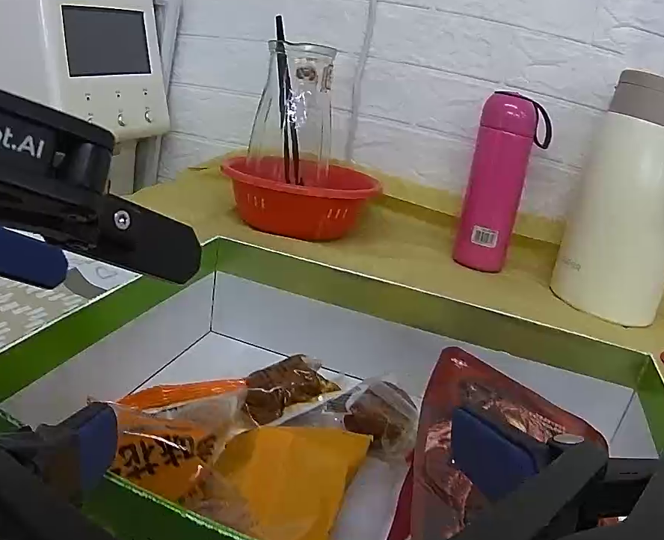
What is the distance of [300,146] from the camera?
606mm

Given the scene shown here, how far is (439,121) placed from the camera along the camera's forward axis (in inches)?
25.90

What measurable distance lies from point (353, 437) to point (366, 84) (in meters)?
0.528

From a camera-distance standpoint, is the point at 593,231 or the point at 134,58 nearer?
the point at 593,231

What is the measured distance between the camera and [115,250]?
13.2cm

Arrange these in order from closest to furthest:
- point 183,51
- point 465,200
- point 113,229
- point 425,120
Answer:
point 113,229
point 465,200
point 425,120
point 183,51

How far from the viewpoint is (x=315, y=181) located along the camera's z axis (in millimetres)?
622

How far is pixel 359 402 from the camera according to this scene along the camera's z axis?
0.884ft

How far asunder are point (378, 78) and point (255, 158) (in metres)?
0.192

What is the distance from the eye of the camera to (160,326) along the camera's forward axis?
0.300 m

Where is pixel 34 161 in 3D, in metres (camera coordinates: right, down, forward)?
(-0.057, -0.021, 0.095)

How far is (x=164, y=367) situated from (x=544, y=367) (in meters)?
0.220

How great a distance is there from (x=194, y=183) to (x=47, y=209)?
65.3cm

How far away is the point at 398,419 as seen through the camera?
0.859 ft

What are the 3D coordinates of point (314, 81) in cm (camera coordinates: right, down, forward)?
(-1.7, -20.1, 57.3)

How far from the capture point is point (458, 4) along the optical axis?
23.96 inches

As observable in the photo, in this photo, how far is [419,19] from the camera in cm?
63.1

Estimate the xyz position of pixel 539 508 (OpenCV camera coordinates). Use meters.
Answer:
(0.030, 0.033, 0.070)

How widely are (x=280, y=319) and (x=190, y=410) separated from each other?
0.397ft

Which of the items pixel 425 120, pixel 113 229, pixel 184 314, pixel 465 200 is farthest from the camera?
pixel 425 120

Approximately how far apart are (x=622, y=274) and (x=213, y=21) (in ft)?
2.029

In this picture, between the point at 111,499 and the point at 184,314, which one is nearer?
the point at 111,499

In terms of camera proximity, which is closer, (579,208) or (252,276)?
(252,276)
